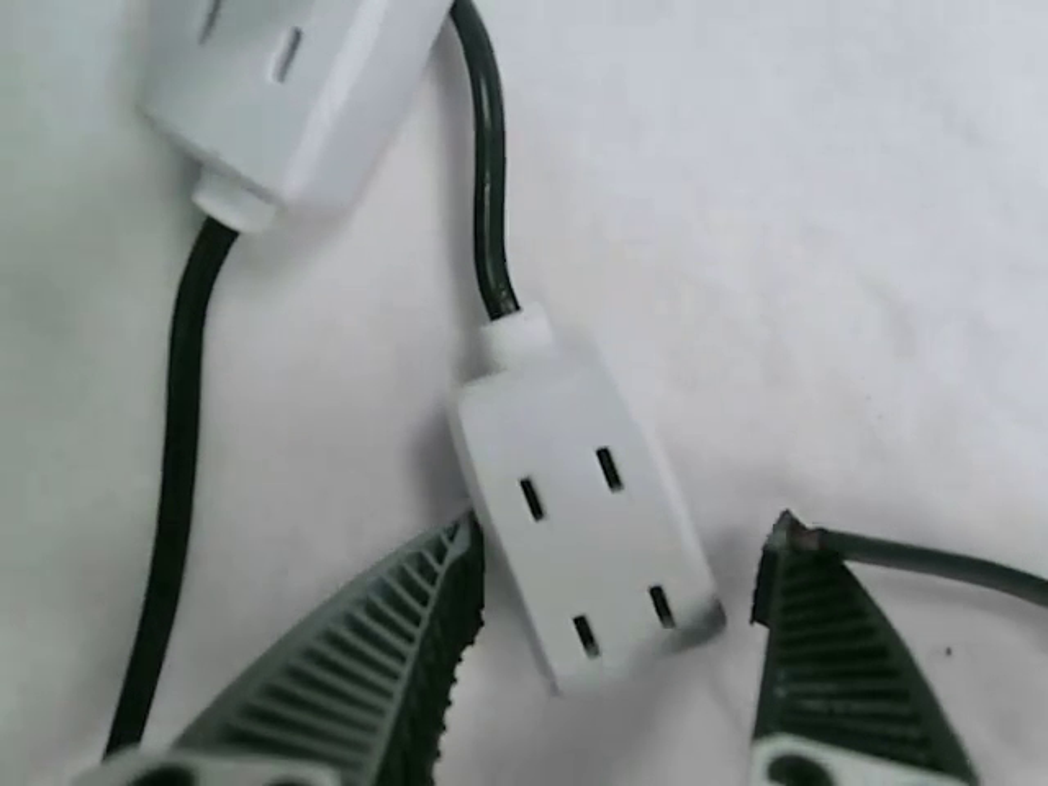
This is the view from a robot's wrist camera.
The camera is 4.9 inches above the table.
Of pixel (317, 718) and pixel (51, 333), pixel (51, 333) is lower.
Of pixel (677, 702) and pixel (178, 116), pixel (178, 116) is higher.
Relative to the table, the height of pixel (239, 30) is 0.9 inches.
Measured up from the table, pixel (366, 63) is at 1.0 inches.
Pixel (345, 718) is 1.9 inches above the table.
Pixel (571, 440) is 0.6 inches above the table.
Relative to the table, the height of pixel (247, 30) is 0.9 inches.
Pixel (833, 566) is 1.1 inches above the table.
